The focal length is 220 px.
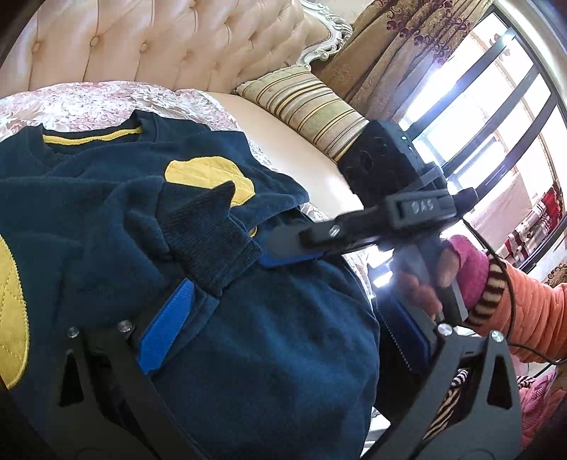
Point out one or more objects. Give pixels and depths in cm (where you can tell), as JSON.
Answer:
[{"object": "tufted headboard", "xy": [160, 42]}, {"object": "striped pillow", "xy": [308, 106], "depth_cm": 61.1}, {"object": "navy sweater", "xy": [269, 354]}, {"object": "barred window", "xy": [495, 123]}, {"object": "ribbed cuff", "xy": [213, 244]}]

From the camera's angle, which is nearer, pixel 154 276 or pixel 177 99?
pixel 154 276

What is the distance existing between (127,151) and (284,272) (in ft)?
0.56

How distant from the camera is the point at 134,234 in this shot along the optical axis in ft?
0.38

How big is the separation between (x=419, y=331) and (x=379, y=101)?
1.01 m

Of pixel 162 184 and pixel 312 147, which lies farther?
pixel 312 147

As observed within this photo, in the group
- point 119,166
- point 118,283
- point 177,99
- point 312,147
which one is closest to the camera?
point 118,283

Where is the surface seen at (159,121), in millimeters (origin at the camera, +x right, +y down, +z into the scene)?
(-142, -115, 199)

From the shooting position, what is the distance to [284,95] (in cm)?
61.1

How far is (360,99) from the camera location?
83.3cm

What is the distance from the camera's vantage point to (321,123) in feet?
2.00

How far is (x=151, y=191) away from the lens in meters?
0.14

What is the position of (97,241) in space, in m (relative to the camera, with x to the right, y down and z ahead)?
(-0.111, 0.011, 0.094)

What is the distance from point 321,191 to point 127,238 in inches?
15.20

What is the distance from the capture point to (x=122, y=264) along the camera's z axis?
0.322ft

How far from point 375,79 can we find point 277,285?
984 millimetres

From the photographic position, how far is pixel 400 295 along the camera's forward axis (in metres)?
0.09

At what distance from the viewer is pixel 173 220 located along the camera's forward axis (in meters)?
0.13
